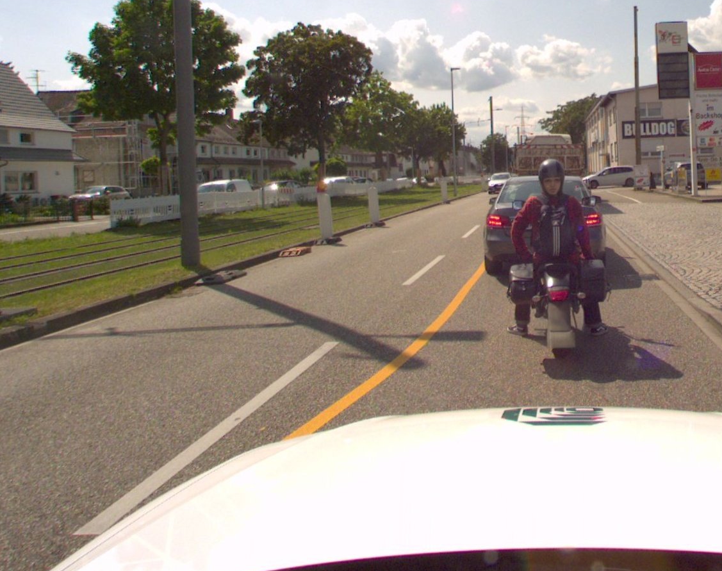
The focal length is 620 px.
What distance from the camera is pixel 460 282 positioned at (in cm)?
872

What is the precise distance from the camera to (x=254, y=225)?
24.2 metres

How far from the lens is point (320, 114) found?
43385mm

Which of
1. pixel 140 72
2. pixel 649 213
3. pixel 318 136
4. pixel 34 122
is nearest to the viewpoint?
pixel 649 213

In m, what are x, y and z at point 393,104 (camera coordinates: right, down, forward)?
(2.96, -16.66, 58.32)

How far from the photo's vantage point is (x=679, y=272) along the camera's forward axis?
8149mm

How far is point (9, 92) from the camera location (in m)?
48.8

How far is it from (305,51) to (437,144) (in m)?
35.0

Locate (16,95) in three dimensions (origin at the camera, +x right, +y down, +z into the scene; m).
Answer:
(-22.40, -13.16, 49.16)

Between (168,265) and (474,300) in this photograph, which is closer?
(474,300)

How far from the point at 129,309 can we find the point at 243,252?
4.84 m

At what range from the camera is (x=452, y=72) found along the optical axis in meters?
40.8

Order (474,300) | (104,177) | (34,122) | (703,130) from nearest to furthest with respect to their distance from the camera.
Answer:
(474,300), (703,130), (34,122), (104,177)

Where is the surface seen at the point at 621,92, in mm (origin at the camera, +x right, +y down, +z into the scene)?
(20084, -14641, 44318)

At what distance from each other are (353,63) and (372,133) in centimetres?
986

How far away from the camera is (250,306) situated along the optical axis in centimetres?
859

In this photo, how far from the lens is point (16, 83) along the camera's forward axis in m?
50.3

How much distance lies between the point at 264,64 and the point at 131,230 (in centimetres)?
2266

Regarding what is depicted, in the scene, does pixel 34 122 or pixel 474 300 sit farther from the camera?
pixel 34 122

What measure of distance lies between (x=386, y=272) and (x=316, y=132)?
32.4m

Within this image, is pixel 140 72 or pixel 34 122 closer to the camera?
pixel 140 72

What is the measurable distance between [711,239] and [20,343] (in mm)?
10515

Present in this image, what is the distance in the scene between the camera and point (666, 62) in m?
22.5
